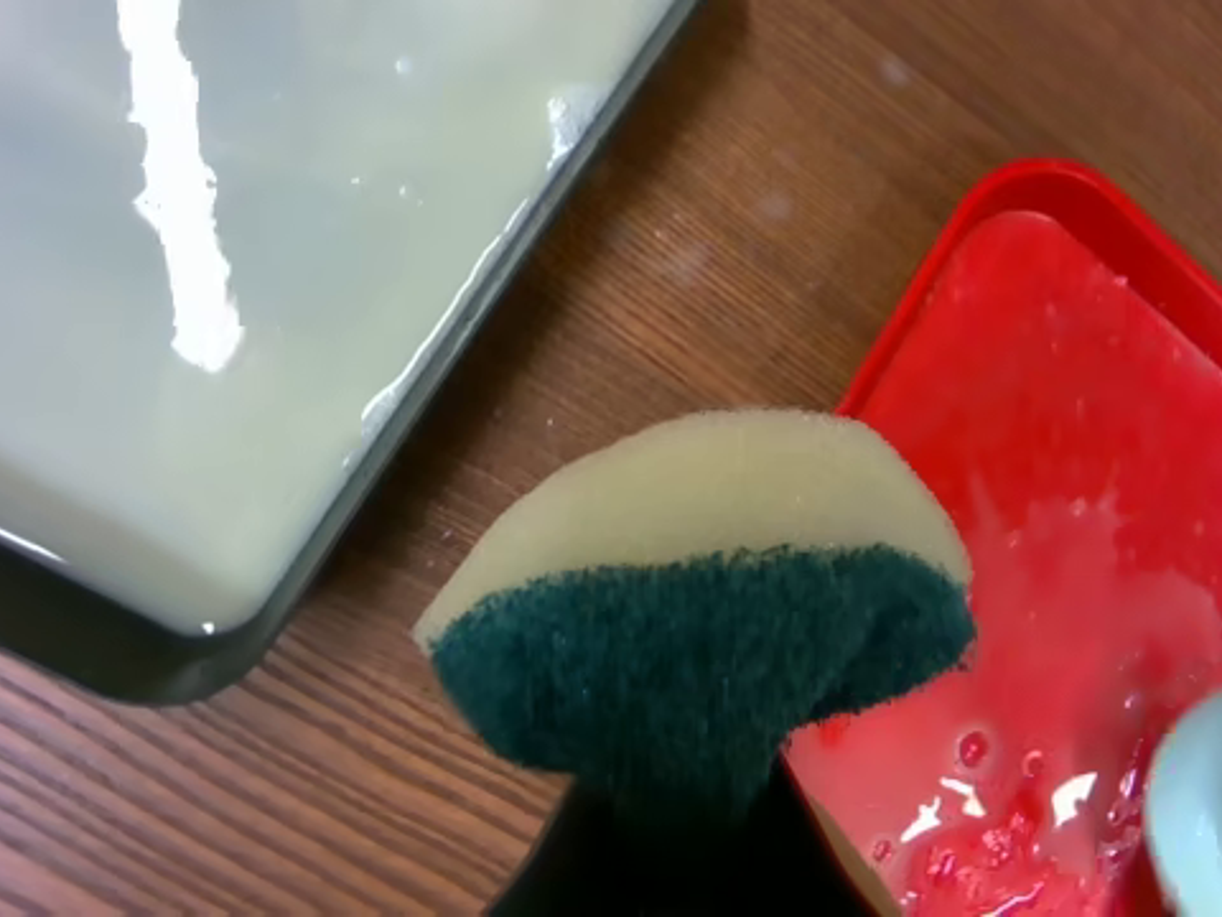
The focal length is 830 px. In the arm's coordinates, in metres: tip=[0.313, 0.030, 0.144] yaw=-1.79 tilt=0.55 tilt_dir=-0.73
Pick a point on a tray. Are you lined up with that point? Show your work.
Tray: pixel (1205, 533)
Where the gripper would land: (532, 584)
Gap right in the image ≈ 0.257 m
Gap up in the image ≈ 0.011 m
Image right, in the arm's axes = (cos(yaw), sin(yaw)) = (cos(-1.79), sin(-1.79)) = (-0.217, -0.976)
Image up, in the arm's axes = (-sin(yaw), cos(yaw)) = (0.976, -0.217)
Move = gap right * image right + gap up * image up = 0.257 * (-0.217, -0.976) + 0.011 * (0.976, -0.217) = (-0.045, -0.253) m
Target = tip + move = (0.313, 0.030) + (-0.045, -0.253) = (0.268, -0.223) m
Length of the move = sqrt((-0.045)^2 + (-0.253)^2) = 0.257 m
Lined up (within 0.02 m)? 0.257 >= 0.02, so no
